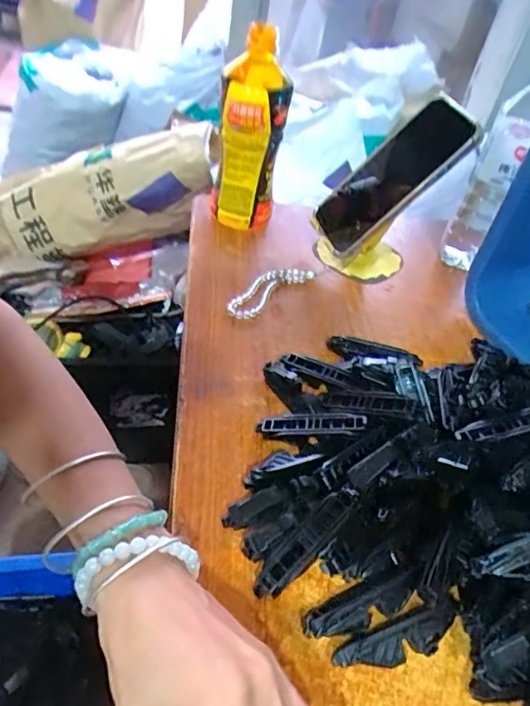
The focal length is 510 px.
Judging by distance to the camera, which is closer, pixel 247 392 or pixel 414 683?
pixel 414 683

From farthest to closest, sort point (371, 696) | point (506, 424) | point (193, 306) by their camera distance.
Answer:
1. point (193, 306)
2. point (506, 424)
3. point (371, 696)

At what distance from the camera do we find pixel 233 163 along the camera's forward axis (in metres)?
0.518

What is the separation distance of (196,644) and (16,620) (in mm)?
472

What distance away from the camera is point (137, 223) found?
831 millimetres

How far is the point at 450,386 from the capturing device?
389 millimetres

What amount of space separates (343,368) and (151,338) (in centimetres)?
48.5

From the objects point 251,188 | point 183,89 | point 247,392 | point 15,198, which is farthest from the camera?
point 183,89

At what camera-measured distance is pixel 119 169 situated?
78.7 cm

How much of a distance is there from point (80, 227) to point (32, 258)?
111 mm

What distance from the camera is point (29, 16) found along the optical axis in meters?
1.418

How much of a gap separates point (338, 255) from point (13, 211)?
61.2 cm

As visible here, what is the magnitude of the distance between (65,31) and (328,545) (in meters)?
1.574

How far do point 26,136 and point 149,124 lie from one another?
1.048 ft

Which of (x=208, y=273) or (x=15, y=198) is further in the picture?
(x=15, y=198)

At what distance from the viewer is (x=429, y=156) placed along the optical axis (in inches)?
22.28

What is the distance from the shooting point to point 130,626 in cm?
22.3

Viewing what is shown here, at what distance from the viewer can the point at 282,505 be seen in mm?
323

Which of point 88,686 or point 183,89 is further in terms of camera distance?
point 183,89

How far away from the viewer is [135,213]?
2.711 feet

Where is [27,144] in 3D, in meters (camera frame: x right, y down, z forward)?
(-0.605, -0.533, 1.292)

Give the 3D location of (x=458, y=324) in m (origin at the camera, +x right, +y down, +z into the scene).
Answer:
(0.195, -0.029, 0.510)

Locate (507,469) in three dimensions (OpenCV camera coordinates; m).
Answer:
(0.149, 0.071, 0.310)
